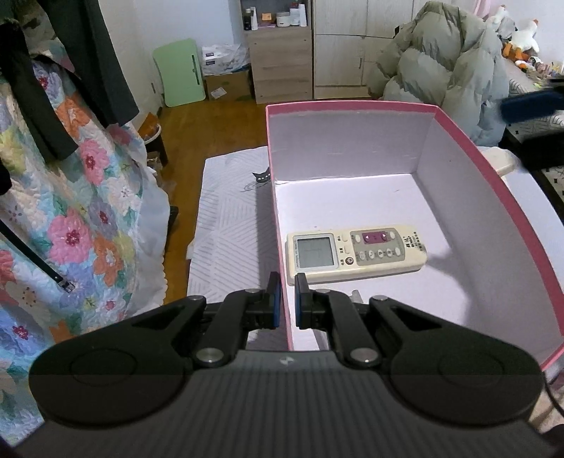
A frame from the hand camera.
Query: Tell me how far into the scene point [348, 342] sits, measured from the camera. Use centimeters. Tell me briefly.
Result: Point [348, 342] appears at a camera distance of 6.5 centimeters.
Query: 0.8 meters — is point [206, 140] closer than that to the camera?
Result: no
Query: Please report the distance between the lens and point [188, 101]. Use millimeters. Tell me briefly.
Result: Along the camera's viewing axis, point [188, 101] is 2096 millimeters out.
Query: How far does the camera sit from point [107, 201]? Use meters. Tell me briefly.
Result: The z-distance from the camera to point [107, 201] is 0.788 meters.
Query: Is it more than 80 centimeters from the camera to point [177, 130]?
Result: yes
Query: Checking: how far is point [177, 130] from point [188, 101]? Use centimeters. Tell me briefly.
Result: The 3D distance between point [177, 130] and point [188, 101] comes to 50.1 centimeters.
